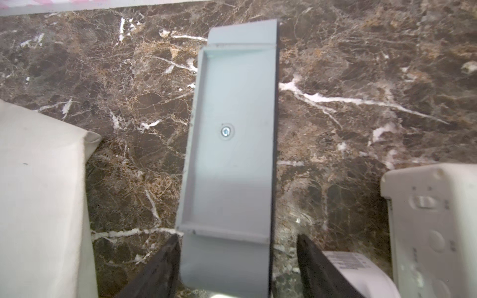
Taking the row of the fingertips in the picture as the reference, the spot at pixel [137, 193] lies above it.
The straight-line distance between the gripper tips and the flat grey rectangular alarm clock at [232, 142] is 2.2 in.
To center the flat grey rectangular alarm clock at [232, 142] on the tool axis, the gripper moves 0.1 in to the left and 2.2 in up.
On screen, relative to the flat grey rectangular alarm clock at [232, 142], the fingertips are lower.
